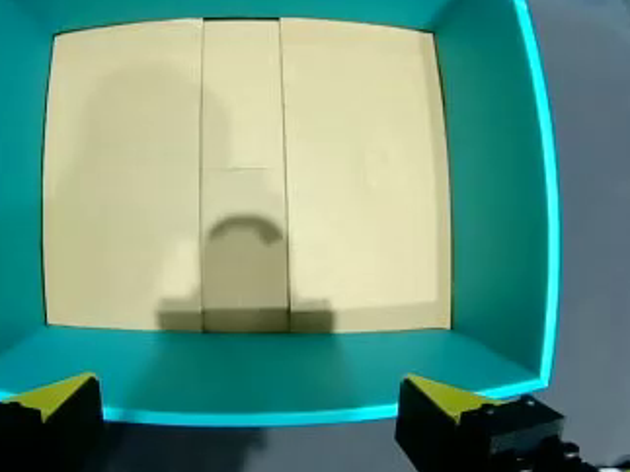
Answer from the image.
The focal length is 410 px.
Please determine how far apart the spot at column 465, row 414 and the spot at column 227, row 225 are. Use inches. Format: JSON
Answer: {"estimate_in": 10.4}
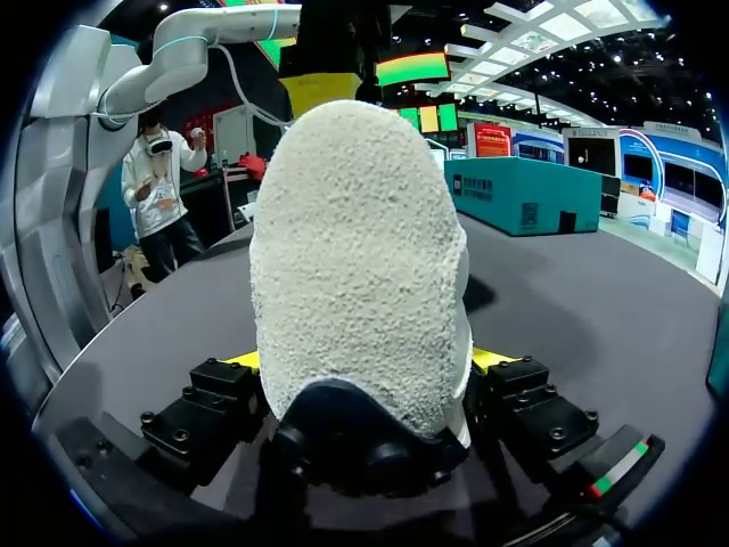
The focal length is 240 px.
Please determine how far apart the spot at column 259, row 251 and the spot at column 547, row 212 are. Use inches. Format: JSON
Answer: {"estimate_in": 18.7}
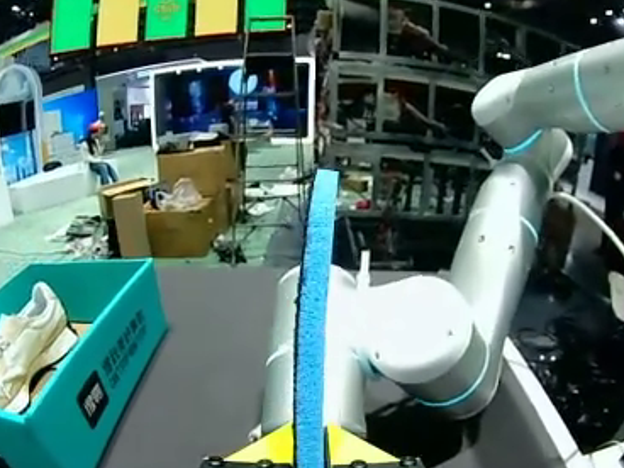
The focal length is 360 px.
Please determine how far apart the spot at column 555, row 355 and the spot at column 334, row 156 are. Use inches. Format: JSON
Answer: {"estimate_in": 66.2}
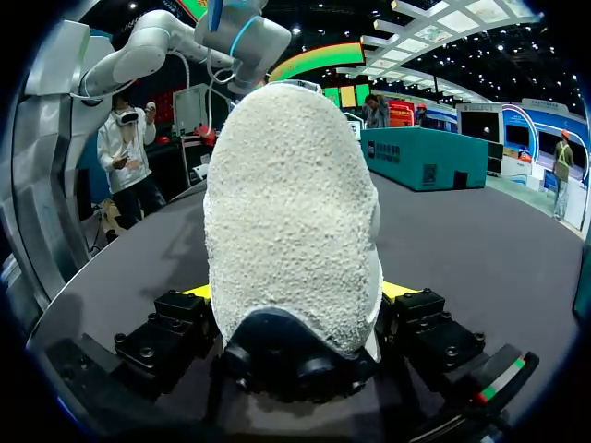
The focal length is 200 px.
Please determine how far apart the spot at column 386, row 154 and the spot at column 196, row 129 are. Use inches. Format: JSON
Answer: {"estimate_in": 92.3}
